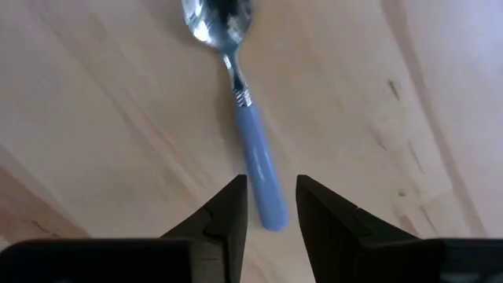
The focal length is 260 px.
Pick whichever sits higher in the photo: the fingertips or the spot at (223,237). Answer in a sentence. In the photo, the fingertips appear higher than the spot at (223,237).
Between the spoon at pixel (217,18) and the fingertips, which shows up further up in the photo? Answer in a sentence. The spoon at pixel (217,18) is further up in the photo.
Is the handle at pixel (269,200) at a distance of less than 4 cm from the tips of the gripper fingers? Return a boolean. false
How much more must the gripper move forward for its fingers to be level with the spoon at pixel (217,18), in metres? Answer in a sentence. The approach-axis offset between the TCP and the spoon at pixel (217,18) is 0.046 m.
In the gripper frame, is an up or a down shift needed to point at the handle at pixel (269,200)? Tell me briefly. Move the gripper down.
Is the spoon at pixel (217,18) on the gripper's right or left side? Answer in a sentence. To center on the spoon at pixel (217,18), the arm must translate left.
